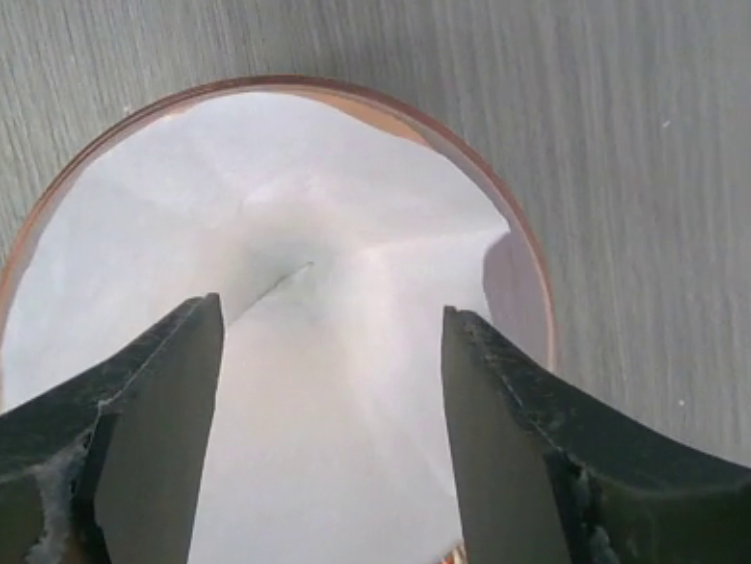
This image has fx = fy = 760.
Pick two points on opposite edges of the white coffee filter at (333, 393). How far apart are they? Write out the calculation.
True span ≈ 11.2 cm
Endpoints: (112, 131), (457, 541)
Apparent span = √((457 - 112)² + (541 - 131)²) = 536 px
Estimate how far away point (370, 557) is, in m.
0.164
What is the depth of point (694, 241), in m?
0.397
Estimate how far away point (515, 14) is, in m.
0.362
